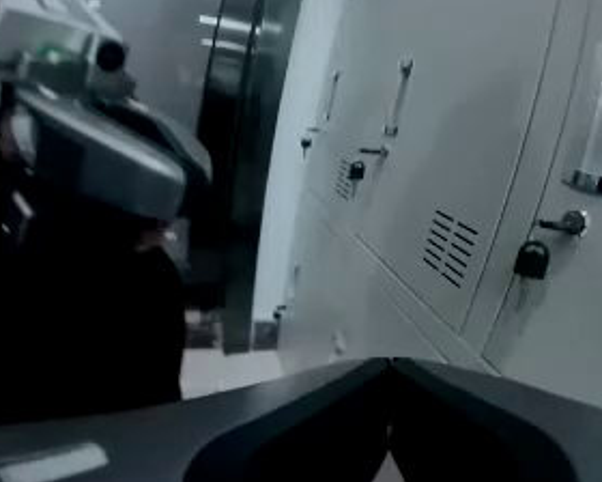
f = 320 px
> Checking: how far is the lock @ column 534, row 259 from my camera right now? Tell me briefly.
Around 19.1 centimetres.
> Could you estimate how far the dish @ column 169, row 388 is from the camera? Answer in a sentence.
I don't see the dish anywhere in the frame.
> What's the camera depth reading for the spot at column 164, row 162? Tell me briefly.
Estimated at 15.0 centimetres.
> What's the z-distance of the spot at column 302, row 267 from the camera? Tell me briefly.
Around 82.1 centimetres.
